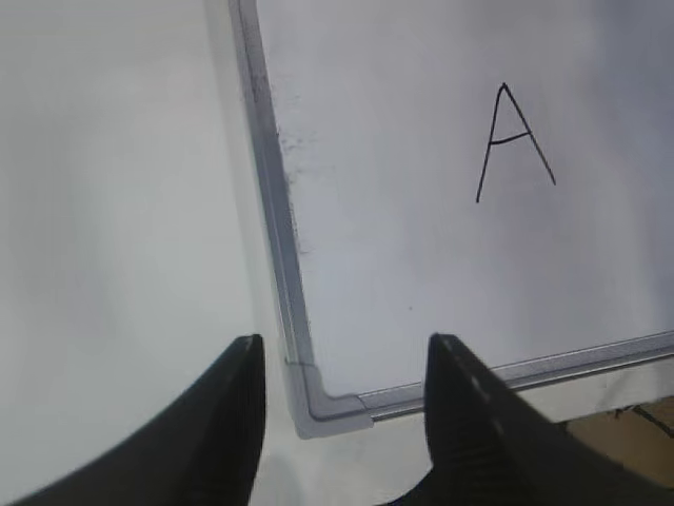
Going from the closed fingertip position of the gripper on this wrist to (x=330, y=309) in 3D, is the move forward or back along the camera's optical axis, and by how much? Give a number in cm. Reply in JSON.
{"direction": "forward", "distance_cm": 20.5}

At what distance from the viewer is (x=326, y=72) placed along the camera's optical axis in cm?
33.9

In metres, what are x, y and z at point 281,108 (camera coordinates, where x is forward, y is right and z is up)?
(0.333, -0.036, 0.082)

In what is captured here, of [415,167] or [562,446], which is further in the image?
[415,167]

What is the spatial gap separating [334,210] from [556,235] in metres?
0.152

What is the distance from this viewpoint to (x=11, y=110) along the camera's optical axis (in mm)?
310

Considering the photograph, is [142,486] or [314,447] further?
[314,447]

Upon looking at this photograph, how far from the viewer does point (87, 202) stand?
0.312 meters

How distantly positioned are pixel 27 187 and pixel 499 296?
11.78 inches

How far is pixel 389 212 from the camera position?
1.105 ft

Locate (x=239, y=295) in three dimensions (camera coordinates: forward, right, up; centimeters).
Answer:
(32.0, -6.0, -3.7)

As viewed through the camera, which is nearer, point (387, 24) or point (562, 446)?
point (562, 446)

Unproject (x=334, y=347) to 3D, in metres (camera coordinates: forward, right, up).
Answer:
(0.324, -0.002, -0.070)

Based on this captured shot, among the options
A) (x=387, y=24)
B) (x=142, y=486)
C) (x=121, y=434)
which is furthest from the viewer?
(x=387, y=24)

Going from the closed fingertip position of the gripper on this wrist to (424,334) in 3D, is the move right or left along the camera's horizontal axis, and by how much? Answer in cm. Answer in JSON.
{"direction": "right", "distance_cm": 5.4}

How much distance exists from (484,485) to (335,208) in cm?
26.0

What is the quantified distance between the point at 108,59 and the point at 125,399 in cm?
20.5

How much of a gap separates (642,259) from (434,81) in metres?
0.189

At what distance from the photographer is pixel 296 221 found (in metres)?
0.328

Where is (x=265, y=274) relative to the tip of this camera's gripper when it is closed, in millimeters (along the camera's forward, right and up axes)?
(202, -47, 8)

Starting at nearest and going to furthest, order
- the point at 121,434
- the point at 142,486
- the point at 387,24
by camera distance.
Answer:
1. the point at 142,486
2. the point at 121,434
3. the point at 387,24

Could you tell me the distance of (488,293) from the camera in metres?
0.341

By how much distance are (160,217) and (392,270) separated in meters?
0.148

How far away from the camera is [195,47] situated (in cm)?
32.9

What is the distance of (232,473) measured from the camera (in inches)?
3.53

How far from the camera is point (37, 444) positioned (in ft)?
0.971

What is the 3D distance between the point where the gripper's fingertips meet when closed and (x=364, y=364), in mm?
211
